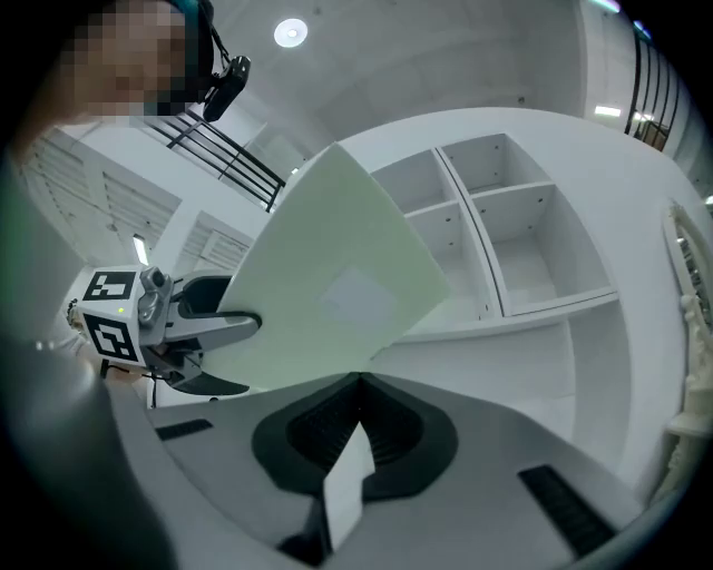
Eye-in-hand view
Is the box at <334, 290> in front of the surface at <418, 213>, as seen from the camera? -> Yes.
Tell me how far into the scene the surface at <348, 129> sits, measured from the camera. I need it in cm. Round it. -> Roughly 310 cm.
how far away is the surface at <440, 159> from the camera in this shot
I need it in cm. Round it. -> The camera is 46 cm from the surface at <440, 159>.
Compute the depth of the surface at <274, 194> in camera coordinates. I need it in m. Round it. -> I'd estimate 2.19 m.
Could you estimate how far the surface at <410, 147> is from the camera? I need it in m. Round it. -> The camera is 0.96 m from the surface at <410, 147>.
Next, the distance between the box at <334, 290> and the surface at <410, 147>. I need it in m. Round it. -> It's about 1.32 m.
